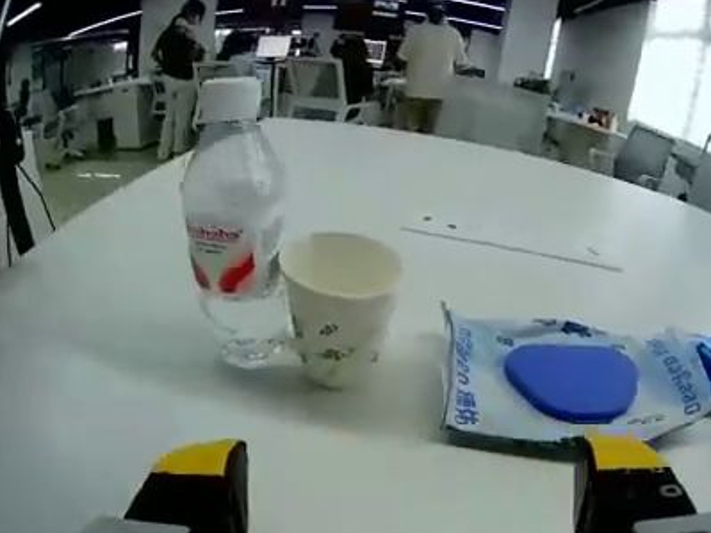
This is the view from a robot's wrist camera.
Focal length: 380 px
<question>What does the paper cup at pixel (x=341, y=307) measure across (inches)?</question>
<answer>2.3 in.</answer>
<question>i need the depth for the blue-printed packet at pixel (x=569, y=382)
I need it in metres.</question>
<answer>0.241 m.</answer>
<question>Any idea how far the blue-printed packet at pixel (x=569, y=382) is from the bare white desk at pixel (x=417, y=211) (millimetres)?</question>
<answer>318 mm.</answer>
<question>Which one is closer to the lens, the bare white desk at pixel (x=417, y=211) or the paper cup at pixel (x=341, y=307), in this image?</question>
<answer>The paper cup.</answer>
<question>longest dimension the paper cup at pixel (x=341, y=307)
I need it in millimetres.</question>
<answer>89 mm.</answer>
